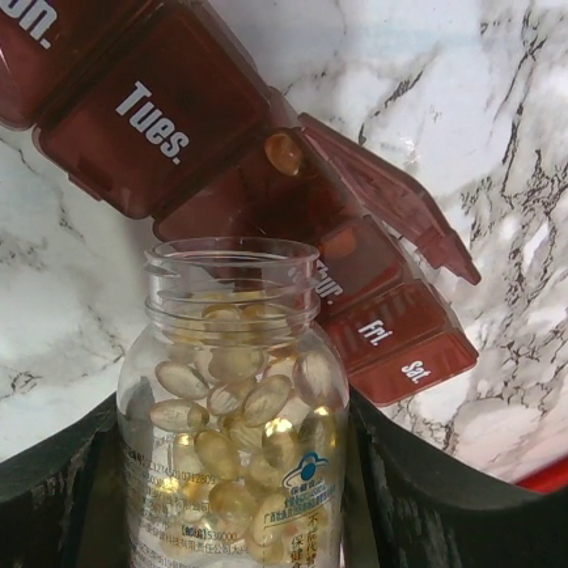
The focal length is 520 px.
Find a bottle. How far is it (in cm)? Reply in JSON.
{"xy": [234, 389], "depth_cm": 9.5}
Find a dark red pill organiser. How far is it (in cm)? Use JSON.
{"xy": [142, 94], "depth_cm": 8.9}
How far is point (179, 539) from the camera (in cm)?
9.6
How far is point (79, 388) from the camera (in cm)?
18.9
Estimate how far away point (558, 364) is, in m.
0.225
